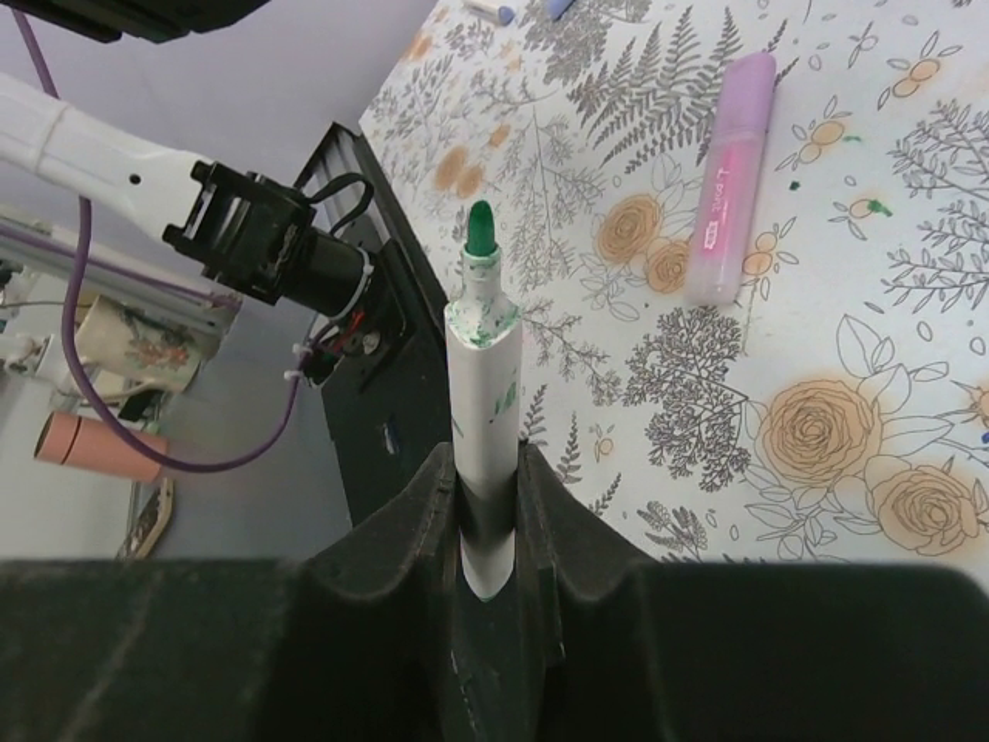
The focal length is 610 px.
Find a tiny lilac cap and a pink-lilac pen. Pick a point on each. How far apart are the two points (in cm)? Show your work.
Tiny lilac cap: pixel (750, 76), depth ≈ 26.7 cm
Pink-lilac pen: pixel (719, 246), depth ≈ 25.3 cm
Difference in the image plane ≈ 8.1 cm
Depth difference = 26.7 - 25.3 = 1.4 cm
Distance = √(difference in the image plane² + depth difference²) = √(8.1² + 1.4²) = 8.2 cm
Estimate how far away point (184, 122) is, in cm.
66.6
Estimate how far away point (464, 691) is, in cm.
28.3
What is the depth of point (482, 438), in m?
0.108
